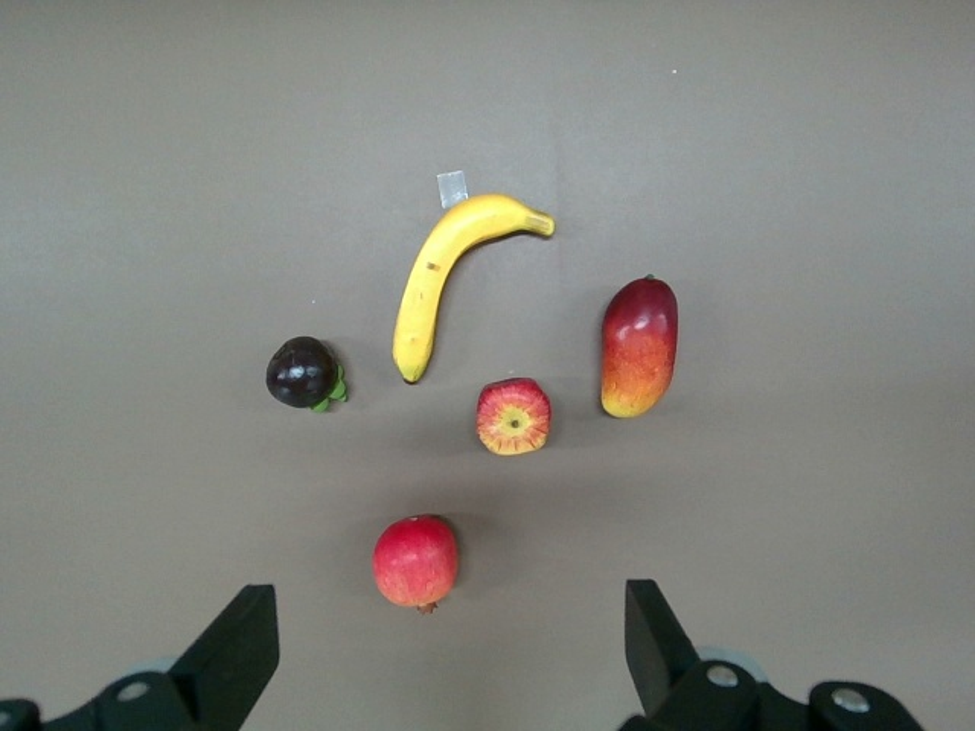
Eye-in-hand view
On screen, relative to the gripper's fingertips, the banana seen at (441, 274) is higher.
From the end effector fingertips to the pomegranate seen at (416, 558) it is 365 millimeters.
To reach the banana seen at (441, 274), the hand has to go left.
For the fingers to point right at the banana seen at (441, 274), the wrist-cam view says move up.
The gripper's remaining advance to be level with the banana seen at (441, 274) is 348 millimeters.
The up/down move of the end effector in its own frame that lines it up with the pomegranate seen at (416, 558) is 129 millimeters down.
